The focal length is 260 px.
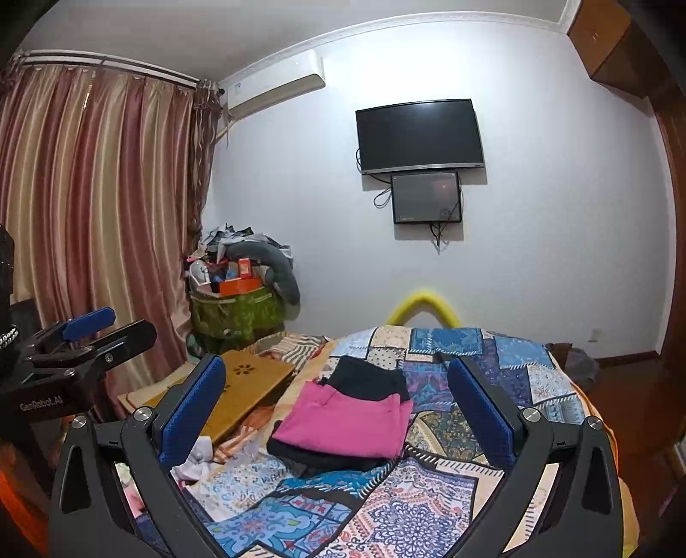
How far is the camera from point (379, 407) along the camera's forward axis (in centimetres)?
50.4

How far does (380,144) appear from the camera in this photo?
141.1cm

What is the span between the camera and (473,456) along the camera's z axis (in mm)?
370

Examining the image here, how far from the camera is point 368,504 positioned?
0.269 metres

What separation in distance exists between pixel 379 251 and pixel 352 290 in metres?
0.323

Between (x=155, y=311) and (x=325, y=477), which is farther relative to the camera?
(x=155, y=311)

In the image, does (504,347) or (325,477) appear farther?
(504,347)

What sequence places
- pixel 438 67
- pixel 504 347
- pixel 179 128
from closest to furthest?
pixel 504 347 → pixel 438 67 → pixel 179 128

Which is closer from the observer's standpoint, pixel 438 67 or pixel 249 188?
pixel 438 67

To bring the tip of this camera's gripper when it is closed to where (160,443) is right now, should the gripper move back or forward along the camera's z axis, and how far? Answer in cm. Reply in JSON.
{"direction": "back", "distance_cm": 6.1}

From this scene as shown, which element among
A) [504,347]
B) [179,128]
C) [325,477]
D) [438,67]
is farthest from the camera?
[179,128]

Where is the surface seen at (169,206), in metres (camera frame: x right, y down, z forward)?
(-1.250, -0.591, 1.666)

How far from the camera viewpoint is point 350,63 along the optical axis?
1.396m

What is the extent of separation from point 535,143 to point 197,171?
2.469 metres

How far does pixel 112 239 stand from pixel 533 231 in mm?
2556

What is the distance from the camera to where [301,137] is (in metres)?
1.681

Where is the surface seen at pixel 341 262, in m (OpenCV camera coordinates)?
(0.040, -0.151, 1.756)

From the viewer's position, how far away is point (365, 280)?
67.37 inches

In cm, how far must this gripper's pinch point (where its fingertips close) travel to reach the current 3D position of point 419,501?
34.4

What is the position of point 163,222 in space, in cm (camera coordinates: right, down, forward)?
(-126.2, -45.3, 161.4)

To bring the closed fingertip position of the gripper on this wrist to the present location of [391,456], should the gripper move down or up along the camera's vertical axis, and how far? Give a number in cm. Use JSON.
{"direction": "down", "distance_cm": 25.2}

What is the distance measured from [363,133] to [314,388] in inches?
57.64

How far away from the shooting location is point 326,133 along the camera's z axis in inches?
63.01

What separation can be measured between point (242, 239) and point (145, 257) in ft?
2.363

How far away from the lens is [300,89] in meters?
1.557

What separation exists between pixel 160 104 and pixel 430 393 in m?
2.520

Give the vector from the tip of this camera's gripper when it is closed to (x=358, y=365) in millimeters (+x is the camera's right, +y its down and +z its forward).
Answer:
(59, 169, 530)
